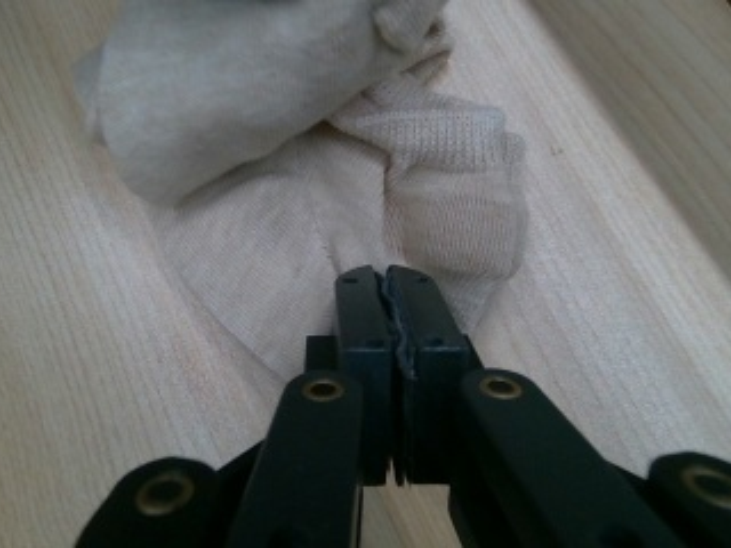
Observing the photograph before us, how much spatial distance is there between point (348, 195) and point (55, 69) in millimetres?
87

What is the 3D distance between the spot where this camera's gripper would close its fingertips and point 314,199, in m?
0.028

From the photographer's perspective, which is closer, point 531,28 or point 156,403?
point 156,403

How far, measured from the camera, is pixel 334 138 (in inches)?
4.59

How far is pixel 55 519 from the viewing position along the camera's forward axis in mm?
104

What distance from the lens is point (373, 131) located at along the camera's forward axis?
10.8 cm

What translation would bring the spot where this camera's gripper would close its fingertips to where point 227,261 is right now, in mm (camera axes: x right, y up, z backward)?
(-35, 9, -4)

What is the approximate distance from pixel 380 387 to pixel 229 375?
56mm

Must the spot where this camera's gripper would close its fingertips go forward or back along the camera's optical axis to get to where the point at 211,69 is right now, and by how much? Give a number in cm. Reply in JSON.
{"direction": "back", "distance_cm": 2.0}

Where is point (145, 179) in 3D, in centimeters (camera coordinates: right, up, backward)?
(-4.7, 2.0, -10.4)

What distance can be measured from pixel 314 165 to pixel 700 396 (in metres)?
0.101

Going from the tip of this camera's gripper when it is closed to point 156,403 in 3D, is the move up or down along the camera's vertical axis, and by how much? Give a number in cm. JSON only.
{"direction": "down", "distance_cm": 2.3}

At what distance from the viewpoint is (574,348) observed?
0.115 metres

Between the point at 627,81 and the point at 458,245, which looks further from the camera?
the point at 627,81

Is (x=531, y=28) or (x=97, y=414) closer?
(x=97, y=414)

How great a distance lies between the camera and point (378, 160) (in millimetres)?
114

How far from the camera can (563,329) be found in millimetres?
116

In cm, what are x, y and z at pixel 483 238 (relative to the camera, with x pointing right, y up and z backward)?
(2.4, 0.7, -10.2)

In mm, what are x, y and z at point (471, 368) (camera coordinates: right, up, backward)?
(15, -14, -72)

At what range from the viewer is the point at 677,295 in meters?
0.119

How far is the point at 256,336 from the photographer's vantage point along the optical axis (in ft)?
0.369

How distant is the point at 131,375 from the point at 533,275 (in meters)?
0.096

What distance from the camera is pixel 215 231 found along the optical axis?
0.385 ft

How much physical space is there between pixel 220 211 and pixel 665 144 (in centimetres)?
11.0
